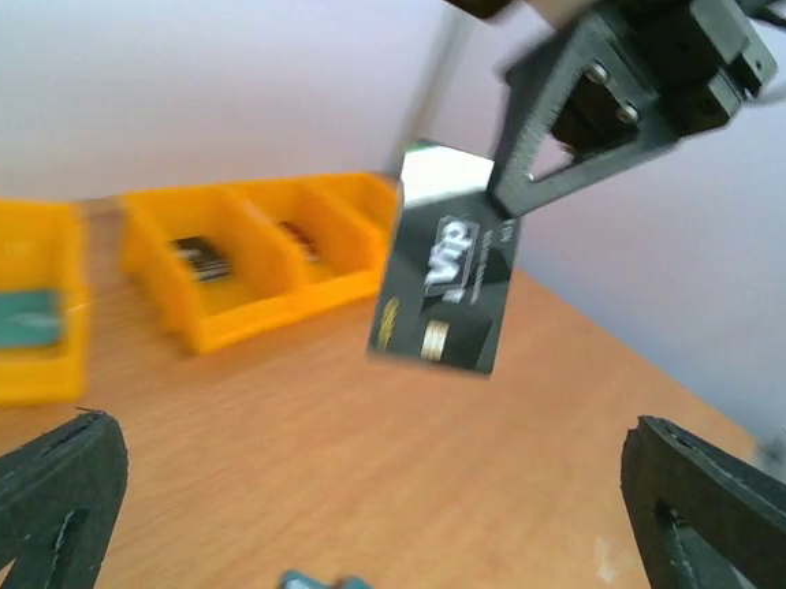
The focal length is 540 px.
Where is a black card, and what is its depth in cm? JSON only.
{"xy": [439, 312], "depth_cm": 20.6}
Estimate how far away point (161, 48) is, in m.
0.583
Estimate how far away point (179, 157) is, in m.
0.681
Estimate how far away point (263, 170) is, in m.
0.798
